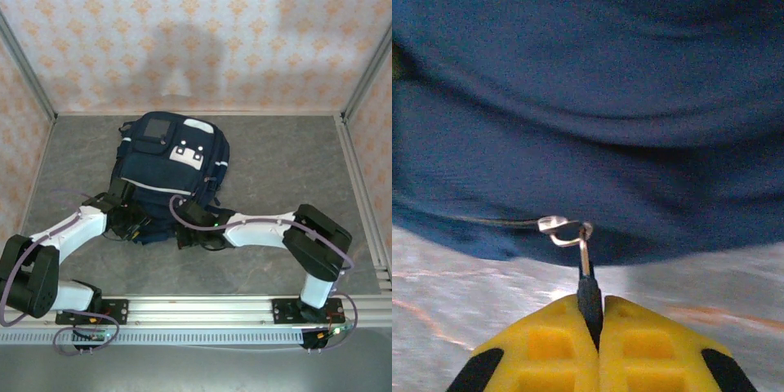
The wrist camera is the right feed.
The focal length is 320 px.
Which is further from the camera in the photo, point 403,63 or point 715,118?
point 403,63

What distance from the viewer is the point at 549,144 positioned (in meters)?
0.092

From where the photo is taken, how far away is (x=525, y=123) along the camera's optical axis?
0.094 metres

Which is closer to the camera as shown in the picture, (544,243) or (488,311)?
(544,243)

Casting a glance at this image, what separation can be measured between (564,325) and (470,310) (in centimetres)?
8.8

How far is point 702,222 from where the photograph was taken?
0.092 metres

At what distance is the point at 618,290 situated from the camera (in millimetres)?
116

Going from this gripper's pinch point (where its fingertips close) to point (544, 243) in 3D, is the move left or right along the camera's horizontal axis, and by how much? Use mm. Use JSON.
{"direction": "left", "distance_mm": 19}

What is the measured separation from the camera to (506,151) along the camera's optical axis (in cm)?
9.4

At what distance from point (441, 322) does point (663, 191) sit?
0.124 metres

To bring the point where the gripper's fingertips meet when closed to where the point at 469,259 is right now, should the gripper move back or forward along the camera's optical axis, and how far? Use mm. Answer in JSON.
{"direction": "forward", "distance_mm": 51}

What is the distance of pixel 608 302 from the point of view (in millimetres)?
86

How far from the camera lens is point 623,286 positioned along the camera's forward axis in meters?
0.116

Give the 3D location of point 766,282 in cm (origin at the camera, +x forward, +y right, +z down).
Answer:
(9.7, 5.6, 2.7)

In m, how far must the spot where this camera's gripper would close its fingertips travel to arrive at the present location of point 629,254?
0.020

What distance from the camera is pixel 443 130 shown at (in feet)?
0.328

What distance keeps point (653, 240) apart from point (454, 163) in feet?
0.210

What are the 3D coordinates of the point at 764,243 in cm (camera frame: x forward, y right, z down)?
(9.6, 5.5, 1.5)

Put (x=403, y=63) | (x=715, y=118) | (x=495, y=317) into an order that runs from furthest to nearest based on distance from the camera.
(x=495, y=317) → (x=403, y=63) → (x=715, y=118)

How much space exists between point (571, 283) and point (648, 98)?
0.075m

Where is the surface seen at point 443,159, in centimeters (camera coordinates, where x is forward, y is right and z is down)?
(9.9, -4.4, -1.1)

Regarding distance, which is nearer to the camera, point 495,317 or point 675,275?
point 675,275

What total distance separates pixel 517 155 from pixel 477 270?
0.073m

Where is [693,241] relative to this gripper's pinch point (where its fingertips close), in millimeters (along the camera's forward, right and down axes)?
(1, 27, -21)

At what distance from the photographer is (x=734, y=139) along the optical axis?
0.277ft

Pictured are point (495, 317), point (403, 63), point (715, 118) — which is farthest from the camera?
point (495, 317)

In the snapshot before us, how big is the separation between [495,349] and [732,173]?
0.242 ft
